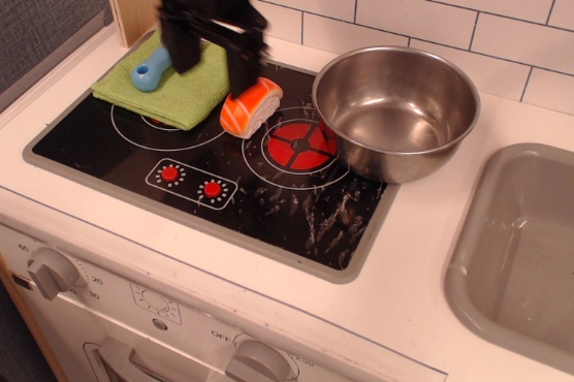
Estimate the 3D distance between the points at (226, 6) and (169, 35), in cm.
5.6
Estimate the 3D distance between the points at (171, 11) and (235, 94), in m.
0.075
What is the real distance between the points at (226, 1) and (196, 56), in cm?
7.4
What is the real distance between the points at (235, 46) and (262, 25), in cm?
2.4
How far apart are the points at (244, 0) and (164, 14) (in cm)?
6.1
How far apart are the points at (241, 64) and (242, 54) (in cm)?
0.8
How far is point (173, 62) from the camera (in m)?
0.473
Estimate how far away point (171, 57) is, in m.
0.470
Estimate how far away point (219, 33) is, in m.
0.432
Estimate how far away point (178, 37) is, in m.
0.459
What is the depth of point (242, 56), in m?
0.419
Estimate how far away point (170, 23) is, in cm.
44.6
